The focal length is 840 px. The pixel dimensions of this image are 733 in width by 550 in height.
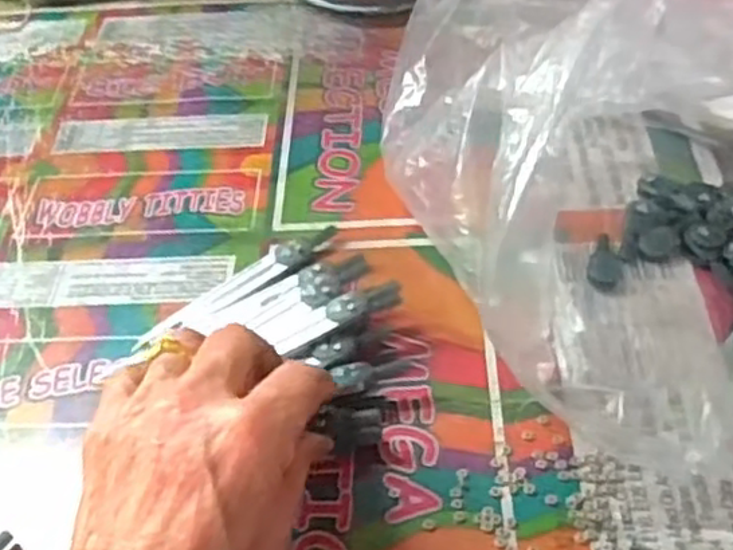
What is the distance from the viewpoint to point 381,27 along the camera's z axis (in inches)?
21.62

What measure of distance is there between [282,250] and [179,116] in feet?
0.48

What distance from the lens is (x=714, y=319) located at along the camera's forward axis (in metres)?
0.38

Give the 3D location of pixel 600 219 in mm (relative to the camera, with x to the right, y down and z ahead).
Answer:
(121, -29, 430)

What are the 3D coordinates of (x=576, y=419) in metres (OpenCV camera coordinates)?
(0.088, 0.060, 0.351)

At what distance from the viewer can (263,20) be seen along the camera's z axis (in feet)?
1.87

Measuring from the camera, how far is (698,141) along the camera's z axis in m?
0.46

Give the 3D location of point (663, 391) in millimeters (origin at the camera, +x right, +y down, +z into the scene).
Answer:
(128, 50, 359)

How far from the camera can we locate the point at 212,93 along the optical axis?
524 mm

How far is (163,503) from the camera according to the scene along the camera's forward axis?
254 millimetres

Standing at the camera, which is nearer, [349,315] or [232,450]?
[232,450]

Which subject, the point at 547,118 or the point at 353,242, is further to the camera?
the point at 353,242

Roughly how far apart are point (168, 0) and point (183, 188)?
7.97 inches

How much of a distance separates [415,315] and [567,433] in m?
0.09

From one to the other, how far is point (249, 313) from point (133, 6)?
0.31 m

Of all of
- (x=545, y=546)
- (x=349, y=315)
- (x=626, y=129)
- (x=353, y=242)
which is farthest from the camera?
(x=626, y=129)

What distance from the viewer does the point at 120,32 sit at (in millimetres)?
574

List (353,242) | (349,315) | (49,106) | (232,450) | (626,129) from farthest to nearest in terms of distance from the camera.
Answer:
(49,106) > (626,129) > (353,242) > (349,315) > (232,450)

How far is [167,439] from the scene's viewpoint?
260 millimetres

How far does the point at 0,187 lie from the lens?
1.561 feet

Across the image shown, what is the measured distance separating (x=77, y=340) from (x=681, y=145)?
334 millimetres

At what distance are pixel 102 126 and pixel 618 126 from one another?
307 mm
